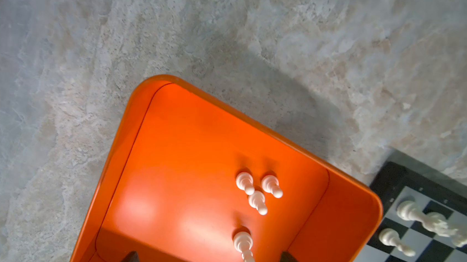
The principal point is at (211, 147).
What are the camera-frame x, y, z coordinates of the white pawn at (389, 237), in mm? The axes are x right, y down, z forward.
Answer: (174, 75, 178)
